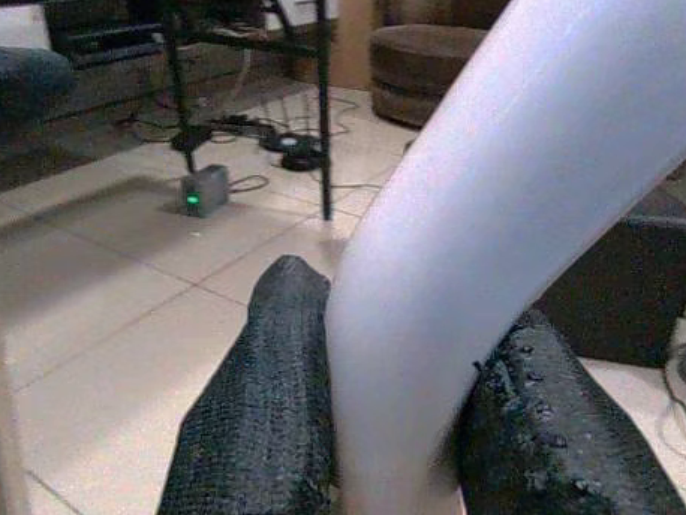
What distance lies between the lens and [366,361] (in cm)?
7.2

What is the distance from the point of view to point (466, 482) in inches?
2.80

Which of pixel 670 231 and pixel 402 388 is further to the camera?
pixel 670 231

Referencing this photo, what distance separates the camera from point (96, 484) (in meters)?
0.82

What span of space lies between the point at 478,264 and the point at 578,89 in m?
0.02

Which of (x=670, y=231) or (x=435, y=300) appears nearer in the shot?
(x=435, y=300)

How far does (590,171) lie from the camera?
63mm

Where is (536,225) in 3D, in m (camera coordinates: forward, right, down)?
(0.065, 0.021, -0.003)

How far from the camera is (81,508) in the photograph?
79.2cm

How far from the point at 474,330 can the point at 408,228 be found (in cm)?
1.4

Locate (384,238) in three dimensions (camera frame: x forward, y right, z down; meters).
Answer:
(0.071, 0.005, -0.002)

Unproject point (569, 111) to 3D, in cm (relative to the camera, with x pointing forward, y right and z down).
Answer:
(6.1, 2.3, -1.5)

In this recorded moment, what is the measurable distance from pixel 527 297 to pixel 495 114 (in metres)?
0.02

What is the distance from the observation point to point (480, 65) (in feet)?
0.23

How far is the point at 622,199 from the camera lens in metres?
0.07

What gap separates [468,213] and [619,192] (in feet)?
0.05

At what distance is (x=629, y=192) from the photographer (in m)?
0.07

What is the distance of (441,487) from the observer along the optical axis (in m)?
0.08
